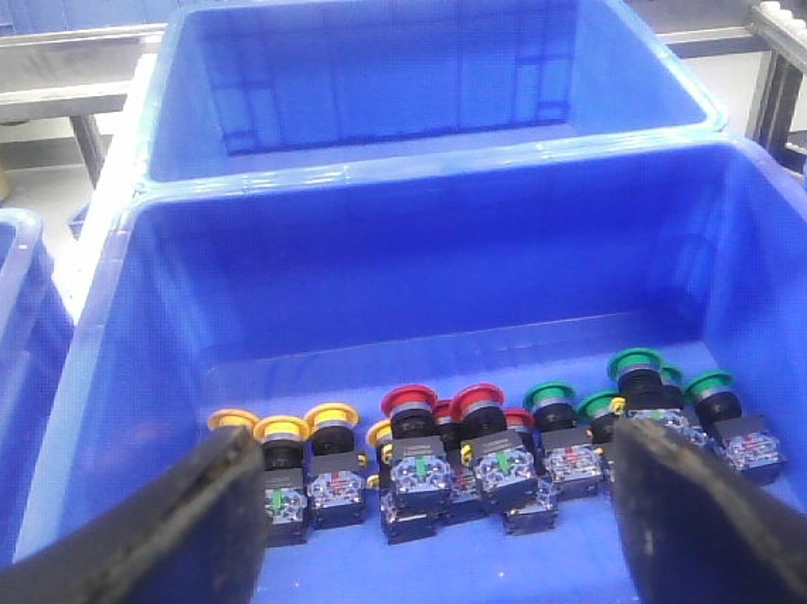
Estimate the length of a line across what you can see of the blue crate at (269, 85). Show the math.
Actual size ~ 43.1 cm
Edge pixels: (147, 96), (672, 53)
Apparent size = sqrt((672 - 147)**2 + (96 - 53)**2) = 527 px
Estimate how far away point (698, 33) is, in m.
1.139
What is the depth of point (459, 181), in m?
0.465
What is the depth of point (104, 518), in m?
0.080
